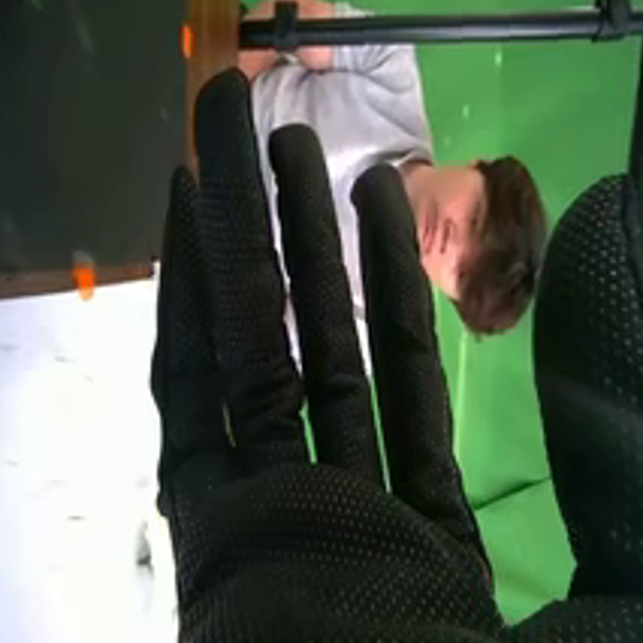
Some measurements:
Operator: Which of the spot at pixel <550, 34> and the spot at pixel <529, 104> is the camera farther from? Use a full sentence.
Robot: Between the spot at pixel <550, 34> and the spot at pixel <529, 104>, the greater distance from the camera belongs to the spot at pixel <529, 104>.
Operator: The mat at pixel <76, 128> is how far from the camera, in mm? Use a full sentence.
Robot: From where the picture was taken, the mat at pixel <76, 128> is about 203 millimeters away.
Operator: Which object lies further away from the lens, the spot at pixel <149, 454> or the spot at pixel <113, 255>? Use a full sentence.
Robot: Of the spot at pixel <149, 454> and the spot at pixel <113, 255>, the more remote from the camera is the spot at pixel <149, 454>.
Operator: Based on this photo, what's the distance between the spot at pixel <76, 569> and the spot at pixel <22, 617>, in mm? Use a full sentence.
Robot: As the crow flies, the spot at pixel <76, 569> to the spot at pixel <22, 617> is 31 millimeters.
